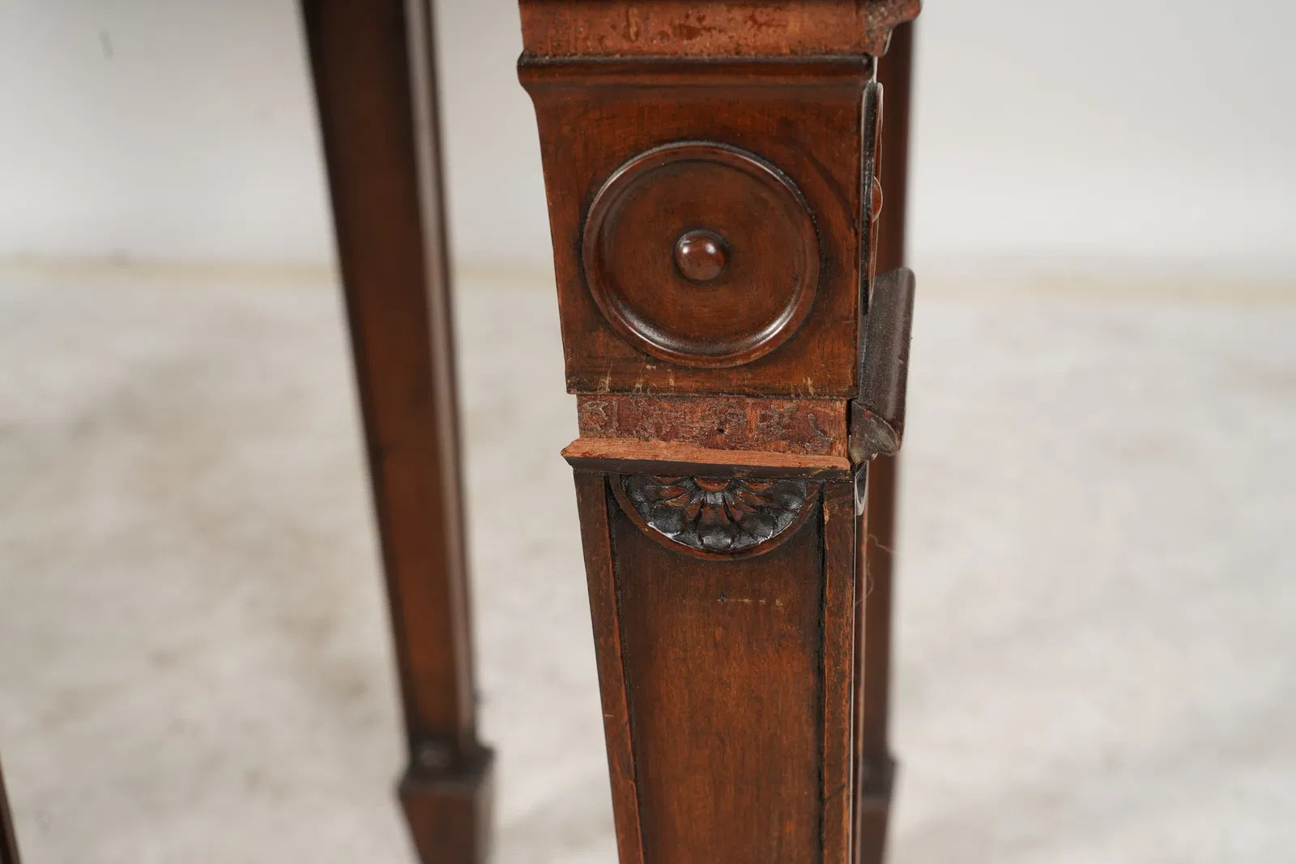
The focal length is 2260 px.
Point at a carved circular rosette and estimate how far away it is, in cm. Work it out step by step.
Location: (701, 255)
Edge pixels: (590, 211), (813, 297)
Apparent size = sqrt((813 - 590)**2 + (297 - 211)**2) = 239 px
Actual size ~ 4.4 cm
Depth = focal length * actual size / apparent size = 2260 * 4.4 / 239 = 41.6 cm
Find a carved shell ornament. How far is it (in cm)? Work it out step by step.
Location: (717, 509)
Edge pixels: (624, 501), (807, 513)
Apparent size = sqrt((807 - 624)**2 + (513 - 501)**2) = 183 px
Actual size ~ 3.7 cm
Depth = focal length * actual size / apparent size = 2260 * 3.7 / 183 = 45.7 cm
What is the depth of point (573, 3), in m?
0.398
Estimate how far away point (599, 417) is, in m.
0.443
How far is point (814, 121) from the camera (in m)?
0.403
